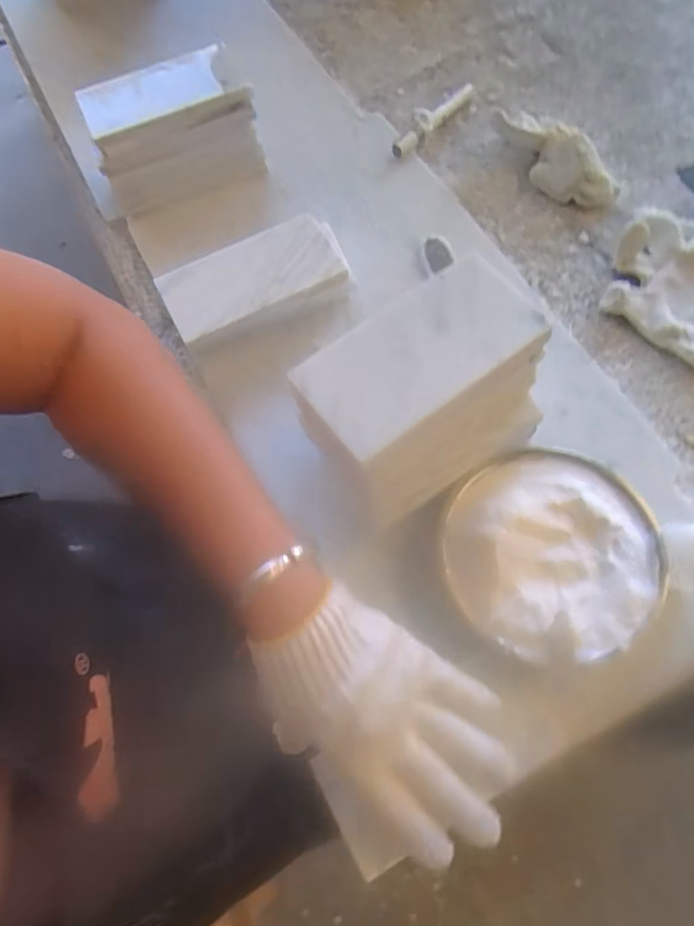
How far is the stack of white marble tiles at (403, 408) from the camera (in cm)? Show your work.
Endpoints: (327, 453), (544, 315)
Physical span ≈ 17.3 cm
Apparent span = √((544 − 327)² + (453 − 315)²) = 257 px
Focal length ≈ 570 px
Depth = focal length × physical span / apparent span = 570 × 17.3 / 257 = 38.4 cm
